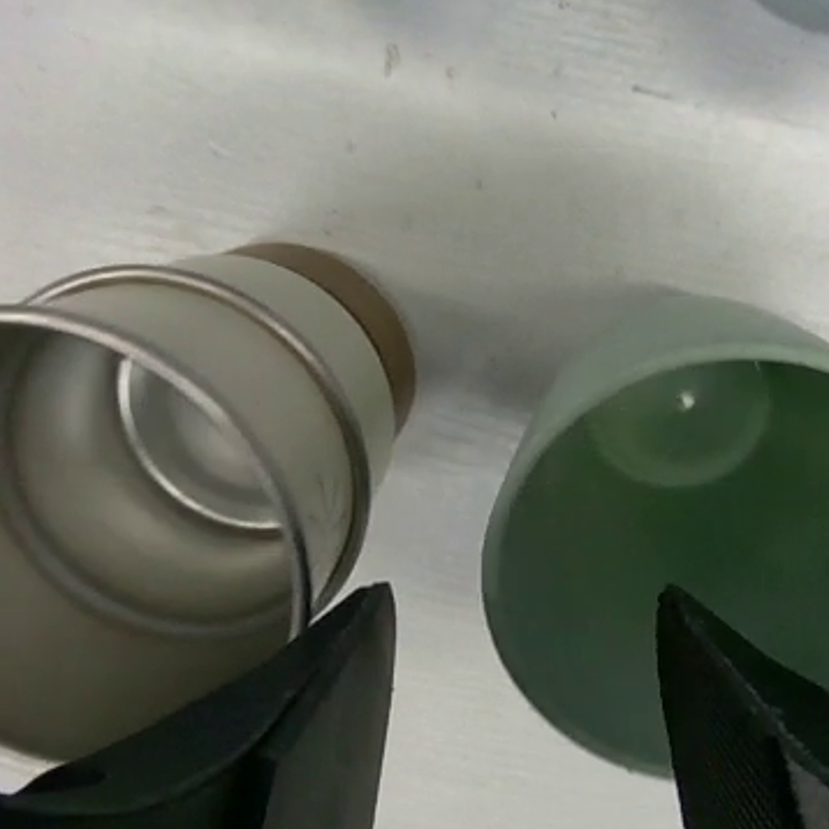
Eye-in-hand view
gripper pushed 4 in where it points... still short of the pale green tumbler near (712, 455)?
no
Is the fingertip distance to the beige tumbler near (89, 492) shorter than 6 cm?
no
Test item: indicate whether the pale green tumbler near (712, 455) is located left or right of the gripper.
Right, I think.
